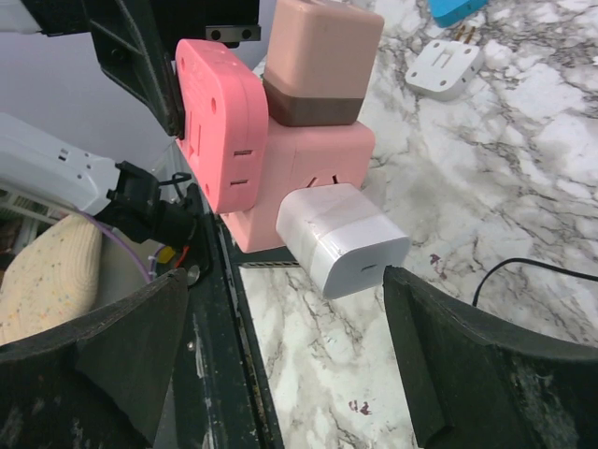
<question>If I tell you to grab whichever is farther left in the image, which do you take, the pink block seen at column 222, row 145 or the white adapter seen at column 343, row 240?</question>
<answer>the pink block</answer>
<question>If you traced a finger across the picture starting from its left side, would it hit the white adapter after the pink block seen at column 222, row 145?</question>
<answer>yes</answer>
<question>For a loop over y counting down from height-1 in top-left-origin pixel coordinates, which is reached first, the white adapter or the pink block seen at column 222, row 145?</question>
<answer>the white adapter</answer>
